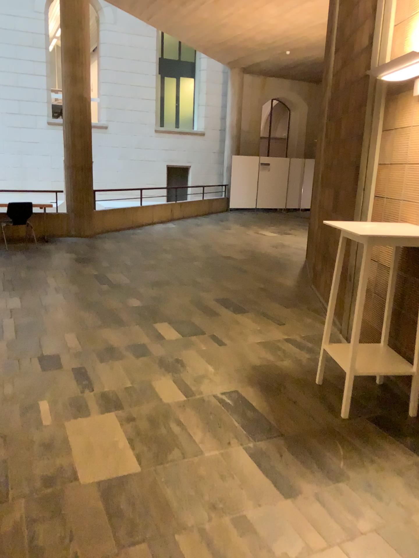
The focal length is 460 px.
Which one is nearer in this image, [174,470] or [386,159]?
[174,470]

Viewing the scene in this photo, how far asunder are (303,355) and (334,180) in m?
1.90

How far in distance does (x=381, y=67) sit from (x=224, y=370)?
8.55 feet

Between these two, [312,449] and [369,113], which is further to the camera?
[369,113]

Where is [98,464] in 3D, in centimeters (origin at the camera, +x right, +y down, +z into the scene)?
(-57, 95, 236)

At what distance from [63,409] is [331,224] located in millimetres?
2046

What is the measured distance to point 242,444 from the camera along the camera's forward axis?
8.50ft

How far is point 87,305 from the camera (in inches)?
194

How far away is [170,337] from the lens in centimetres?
417

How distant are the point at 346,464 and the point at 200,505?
84cm

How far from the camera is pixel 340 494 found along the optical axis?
7.29ft

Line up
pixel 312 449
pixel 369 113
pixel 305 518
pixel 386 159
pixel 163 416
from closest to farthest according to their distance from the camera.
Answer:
pixel 305 518
pixel 312 449
pixel 163 416
pixel 386 159
pixel 369 113

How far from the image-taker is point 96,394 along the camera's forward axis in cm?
306

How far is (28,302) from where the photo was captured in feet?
16.1

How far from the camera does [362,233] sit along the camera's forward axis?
2771 mm

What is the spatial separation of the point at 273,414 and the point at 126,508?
115 cm

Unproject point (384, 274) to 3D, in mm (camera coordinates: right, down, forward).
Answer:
(1321, -21, 3529)

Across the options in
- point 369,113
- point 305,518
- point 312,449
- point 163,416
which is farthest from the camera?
point 369,113

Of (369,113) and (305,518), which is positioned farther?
(369,113)

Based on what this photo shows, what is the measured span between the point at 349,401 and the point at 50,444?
179 cm

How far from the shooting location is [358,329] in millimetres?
2826

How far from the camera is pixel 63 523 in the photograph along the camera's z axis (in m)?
1.97

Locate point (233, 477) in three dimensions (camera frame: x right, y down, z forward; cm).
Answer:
(12, 100, 232)
